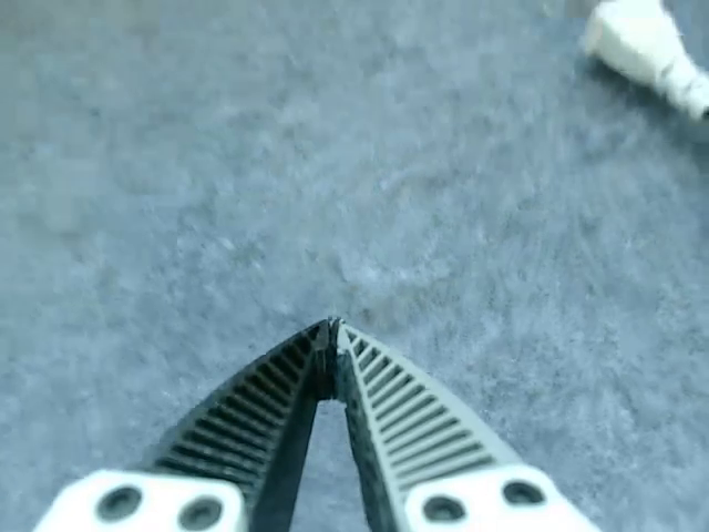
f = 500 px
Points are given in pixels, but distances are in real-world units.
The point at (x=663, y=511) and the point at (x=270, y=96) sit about 7.1 inches from each other.
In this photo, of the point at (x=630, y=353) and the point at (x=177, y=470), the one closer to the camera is the point at (x=177, y=470).
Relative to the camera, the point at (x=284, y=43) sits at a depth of 7.6 inches.
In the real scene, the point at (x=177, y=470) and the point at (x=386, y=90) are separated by 5.5 inches, point to point.
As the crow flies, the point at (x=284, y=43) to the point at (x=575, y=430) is 6.5 inches.
